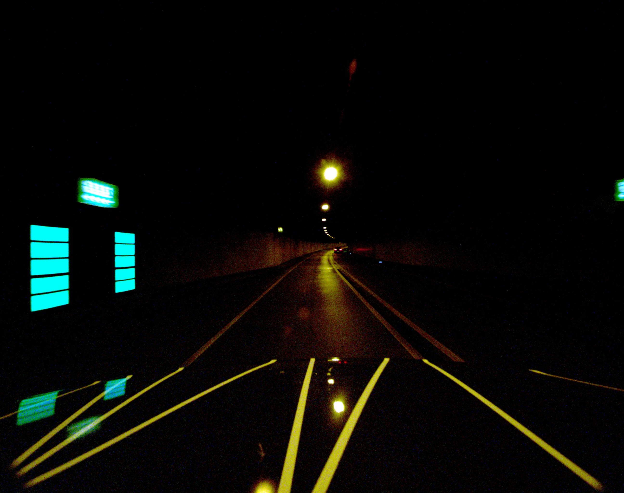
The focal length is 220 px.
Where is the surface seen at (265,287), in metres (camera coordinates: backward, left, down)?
(-9.65, 2.10, 1.67)

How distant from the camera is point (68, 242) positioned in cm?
511

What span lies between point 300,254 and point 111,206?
29.2m

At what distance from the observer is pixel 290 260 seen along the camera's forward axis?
80.8 ft

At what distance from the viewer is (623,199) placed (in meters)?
5.80

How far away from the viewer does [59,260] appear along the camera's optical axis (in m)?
4.91

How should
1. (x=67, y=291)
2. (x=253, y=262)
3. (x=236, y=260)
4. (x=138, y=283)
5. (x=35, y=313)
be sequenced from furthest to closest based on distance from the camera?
(x=253, y=262)
(x=236, y=260)
(x=138, y=283)
(x=67, y=291)
(x=35, y=313)

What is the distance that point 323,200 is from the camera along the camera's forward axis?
15103mm

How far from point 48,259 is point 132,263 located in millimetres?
2174

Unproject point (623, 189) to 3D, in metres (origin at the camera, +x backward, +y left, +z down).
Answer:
(-5.81, -8.23, -1.57)

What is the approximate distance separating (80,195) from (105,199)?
63cm

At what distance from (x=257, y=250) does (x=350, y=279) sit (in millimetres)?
6795

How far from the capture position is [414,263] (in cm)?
1515

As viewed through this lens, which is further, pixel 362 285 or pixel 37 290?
pixel 362 285

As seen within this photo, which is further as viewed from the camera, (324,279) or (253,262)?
(253,262)

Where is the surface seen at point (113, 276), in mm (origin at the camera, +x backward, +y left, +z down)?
(-6182, 5638, 788)

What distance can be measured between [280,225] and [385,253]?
33.1 feet

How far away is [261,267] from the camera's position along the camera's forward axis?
48.6 feet

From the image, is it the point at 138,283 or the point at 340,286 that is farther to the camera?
the point at 340,286

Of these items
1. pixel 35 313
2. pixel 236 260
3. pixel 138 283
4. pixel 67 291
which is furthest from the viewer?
pixel 236 260

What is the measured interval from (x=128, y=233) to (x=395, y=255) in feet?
54.7

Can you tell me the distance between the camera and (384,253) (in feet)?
69.2

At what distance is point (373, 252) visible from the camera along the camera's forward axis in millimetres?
25678
